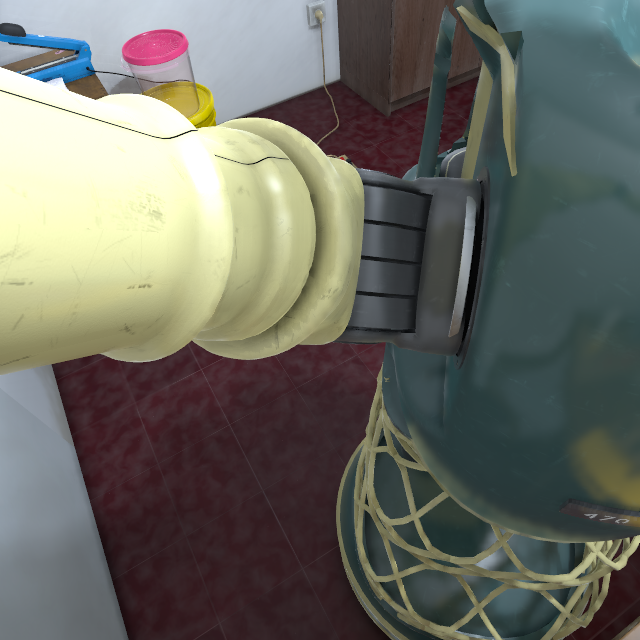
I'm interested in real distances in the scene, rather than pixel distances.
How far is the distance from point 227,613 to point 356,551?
0.40 meters

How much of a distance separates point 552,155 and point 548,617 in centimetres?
99.4

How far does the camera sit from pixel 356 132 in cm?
228.2

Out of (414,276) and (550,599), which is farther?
(550,599)

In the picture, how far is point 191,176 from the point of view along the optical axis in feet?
0.56

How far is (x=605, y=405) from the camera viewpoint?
27.6cm

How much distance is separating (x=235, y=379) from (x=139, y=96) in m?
1.39

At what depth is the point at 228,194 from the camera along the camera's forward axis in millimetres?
179

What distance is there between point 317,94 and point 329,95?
6.9 cm

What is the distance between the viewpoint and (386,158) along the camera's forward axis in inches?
84.56

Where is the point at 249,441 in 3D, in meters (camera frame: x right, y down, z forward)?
(-0.204, 0.351, 1.410)

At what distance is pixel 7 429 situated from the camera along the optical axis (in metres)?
1.08

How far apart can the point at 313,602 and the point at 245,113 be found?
214.8 cm

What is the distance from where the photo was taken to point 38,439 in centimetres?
121.3

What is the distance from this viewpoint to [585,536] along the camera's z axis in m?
0.45

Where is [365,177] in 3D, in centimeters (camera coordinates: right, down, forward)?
(3.1, -9.7, 33.3)

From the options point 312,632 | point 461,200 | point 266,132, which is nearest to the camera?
point 266,132

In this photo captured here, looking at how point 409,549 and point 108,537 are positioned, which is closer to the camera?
point 409,549

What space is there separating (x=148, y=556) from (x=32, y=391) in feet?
1.79

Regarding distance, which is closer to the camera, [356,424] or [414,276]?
[414,276]

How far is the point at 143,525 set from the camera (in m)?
1.29

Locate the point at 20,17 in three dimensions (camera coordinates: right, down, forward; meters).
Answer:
(-1.062, -1.073, 1.730)

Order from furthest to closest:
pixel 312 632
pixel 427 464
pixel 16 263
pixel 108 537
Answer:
1. pixel 108 537
2. pixel 312 632
3. pixel 427 464
4. pixel 16 263
